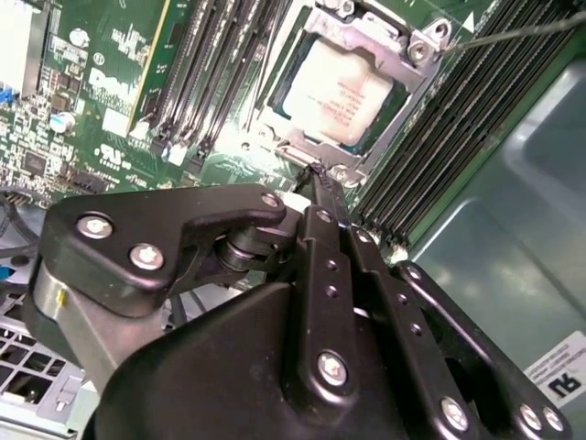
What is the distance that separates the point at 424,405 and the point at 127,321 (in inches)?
2.26

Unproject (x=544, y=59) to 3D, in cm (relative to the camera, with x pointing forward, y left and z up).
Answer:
(17.2, -12.1, 7.6)

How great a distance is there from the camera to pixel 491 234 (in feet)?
0.58

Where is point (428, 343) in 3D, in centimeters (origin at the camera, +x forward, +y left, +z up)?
(8.2, -3.1, -2.9)

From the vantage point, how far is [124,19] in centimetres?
16.9

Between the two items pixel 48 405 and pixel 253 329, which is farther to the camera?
pixel 48 405

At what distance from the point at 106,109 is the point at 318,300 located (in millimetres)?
171

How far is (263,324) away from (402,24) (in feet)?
0.50

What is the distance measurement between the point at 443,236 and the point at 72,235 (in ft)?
0.63

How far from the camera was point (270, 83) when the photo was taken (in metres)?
0.18

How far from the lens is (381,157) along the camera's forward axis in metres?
0.20

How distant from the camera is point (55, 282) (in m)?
0.07

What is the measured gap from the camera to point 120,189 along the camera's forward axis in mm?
215

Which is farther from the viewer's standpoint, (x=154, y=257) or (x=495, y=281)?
(x=495, y=281)

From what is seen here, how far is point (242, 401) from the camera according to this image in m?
0.06

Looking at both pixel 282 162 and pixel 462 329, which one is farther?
pixel 282 162

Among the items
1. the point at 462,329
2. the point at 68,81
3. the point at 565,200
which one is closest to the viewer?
the point at 462,329

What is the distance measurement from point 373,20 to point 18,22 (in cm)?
15.9

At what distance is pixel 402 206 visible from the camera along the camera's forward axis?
0.21 metres

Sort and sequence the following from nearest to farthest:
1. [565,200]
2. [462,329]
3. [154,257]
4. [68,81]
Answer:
[154,257] < [462,329] < [565,200] < [68,81]

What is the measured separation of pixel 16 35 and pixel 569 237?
0.25 meters

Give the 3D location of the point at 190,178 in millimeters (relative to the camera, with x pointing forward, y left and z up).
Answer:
(210, 58, 22)

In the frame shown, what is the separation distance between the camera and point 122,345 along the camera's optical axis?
65 millimetres
